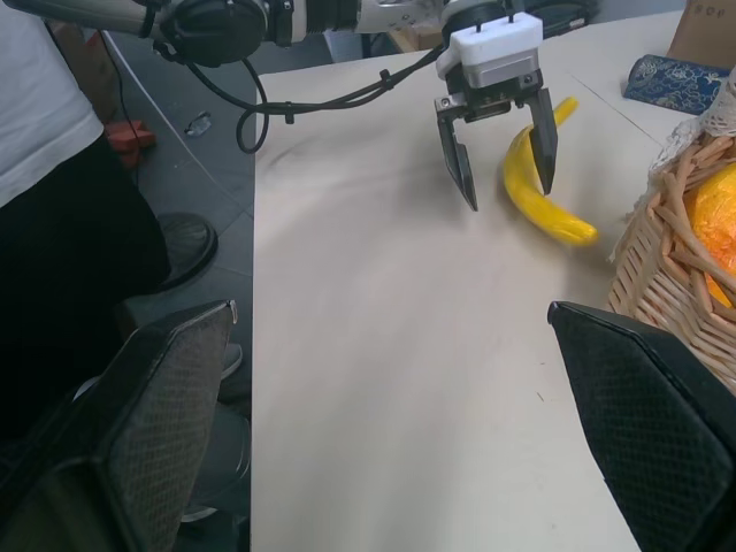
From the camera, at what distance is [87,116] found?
540 millimetres

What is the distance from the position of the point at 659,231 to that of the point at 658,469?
7.53 inches

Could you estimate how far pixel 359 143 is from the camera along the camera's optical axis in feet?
1.551

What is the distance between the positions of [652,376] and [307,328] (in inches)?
10.06

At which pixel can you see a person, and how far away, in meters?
(56, 171), 0.526 meters

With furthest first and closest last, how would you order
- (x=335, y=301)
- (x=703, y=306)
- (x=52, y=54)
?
(x=52, y=54), (x=335, y=301), (x=703, y=306)

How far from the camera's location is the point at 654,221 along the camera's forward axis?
8.86 inches

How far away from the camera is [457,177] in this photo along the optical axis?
34.8 centimetres

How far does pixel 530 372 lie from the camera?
26.7cm

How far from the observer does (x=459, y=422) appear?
0.820ft

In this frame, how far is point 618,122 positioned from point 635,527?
1.613 feet

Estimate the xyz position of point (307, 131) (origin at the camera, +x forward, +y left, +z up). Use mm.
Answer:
(500, 61, 157)

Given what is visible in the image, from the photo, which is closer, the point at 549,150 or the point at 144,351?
the point at 144,351

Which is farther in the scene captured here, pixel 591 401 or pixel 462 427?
pixel 462 427

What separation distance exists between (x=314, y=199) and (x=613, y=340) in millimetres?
356

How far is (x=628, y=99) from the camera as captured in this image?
0.499 meters

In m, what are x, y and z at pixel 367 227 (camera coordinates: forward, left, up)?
(0.378, -0.004, 0.039)

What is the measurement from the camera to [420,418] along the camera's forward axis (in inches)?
10.02
